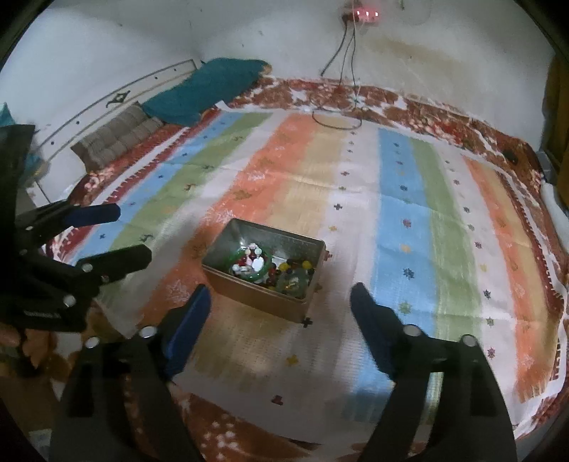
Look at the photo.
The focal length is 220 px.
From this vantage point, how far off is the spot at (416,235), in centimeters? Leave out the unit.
35.7

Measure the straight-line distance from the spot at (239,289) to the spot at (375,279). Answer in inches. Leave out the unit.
7.8

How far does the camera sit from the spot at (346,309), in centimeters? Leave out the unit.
27.8

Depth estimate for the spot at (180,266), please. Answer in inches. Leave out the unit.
12.8

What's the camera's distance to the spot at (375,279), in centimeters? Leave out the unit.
30.4

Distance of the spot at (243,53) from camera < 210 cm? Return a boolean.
true

